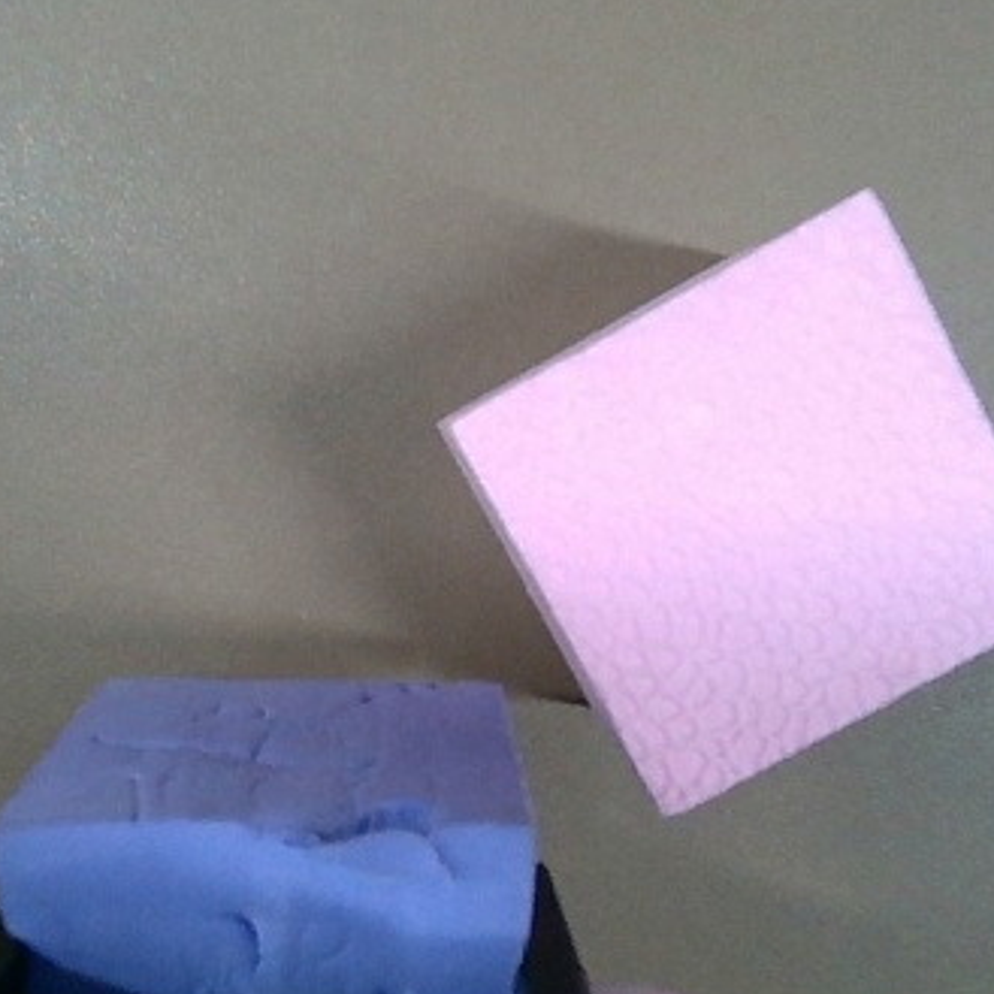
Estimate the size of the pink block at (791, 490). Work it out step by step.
Actual span ≈ 6.0 cm
Opposite edges: (549, 621), (972, 393)
Span in the image = sqrt((972 - 549)^2 + (621 - 393)^2) = 481 px
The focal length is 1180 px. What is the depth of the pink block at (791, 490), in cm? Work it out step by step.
Distance = focal length * actual span / span in the image = 1180 * 6.0 / 481 = 14.7 cm
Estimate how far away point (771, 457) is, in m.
0.147
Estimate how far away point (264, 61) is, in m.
0.206
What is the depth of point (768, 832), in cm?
21.4
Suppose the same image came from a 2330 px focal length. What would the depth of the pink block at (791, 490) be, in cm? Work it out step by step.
Distance = focal length * actual span / span in the image = 2330 * 6.0 / 481 = 29.1 cm
